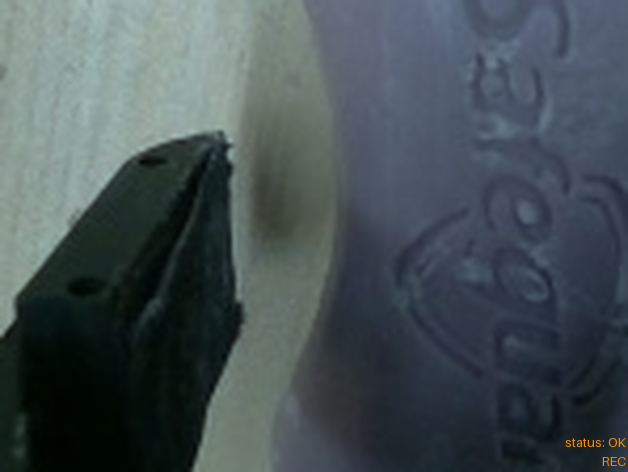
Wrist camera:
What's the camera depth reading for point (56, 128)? 11.9 centimeters
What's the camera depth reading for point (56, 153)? 12.0 centimeters
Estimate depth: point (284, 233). 12.0 centimeters
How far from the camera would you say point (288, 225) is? 12.0 centimeters
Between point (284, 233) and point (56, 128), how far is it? 3.2 centimeters
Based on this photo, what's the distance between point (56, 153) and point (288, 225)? 3.1 centimeters
